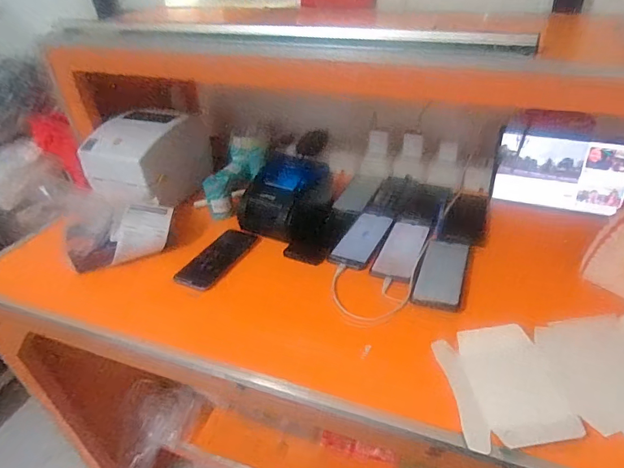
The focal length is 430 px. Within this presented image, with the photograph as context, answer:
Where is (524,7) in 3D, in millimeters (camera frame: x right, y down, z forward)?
(401, -427, 783)

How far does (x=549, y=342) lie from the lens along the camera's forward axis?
1.886 feet

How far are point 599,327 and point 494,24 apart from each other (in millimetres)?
607

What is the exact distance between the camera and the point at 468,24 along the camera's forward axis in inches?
33.45

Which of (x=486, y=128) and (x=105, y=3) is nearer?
(x=486, y=128)

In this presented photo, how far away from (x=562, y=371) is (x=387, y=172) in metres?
0.549

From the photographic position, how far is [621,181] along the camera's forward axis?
733mm

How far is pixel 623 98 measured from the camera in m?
0.800

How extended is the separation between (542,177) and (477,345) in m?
0.398

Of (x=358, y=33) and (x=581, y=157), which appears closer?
(x=581, y=157)

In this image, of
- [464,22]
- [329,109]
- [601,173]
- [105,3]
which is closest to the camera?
[601,173]

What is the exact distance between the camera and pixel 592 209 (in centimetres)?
78.0

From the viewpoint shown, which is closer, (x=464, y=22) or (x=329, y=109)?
(x=464, y=22)

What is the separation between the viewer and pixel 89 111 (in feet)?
3.051

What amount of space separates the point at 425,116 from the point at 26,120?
1175 millimetres

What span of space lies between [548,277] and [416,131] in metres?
0.407

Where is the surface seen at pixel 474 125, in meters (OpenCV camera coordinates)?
(0.340, -0.228, 0.877)

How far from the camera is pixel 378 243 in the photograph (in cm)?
78.7

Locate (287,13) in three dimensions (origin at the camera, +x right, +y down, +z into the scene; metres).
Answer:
(-0.052, -0.492, 0.971)

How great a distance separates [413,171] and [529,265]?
322 millimetres

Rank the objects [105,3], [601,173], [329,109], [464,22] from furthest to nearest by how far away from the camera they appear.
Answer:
[105,3] → [329,109] → [464,22] → [601,173]

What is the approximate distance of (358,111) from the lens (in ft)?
3.225

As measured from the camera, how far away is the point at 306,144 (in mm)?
1032
